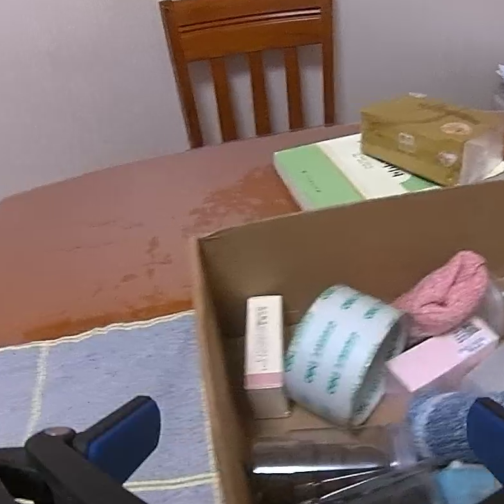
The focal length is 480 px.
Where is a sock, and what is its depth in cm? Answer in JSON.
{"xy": [445, 294], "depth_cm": 30.5}
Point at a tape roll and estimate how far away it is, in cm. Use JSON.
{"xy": [342, 355], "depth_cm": 26.4}
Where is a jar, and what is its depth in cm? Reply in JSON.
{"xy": [379, 501], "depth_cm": 22.9}
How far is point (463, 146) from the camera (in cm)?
43.3
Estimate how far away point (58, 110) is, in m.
1.013
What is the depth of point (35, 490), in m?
0.081
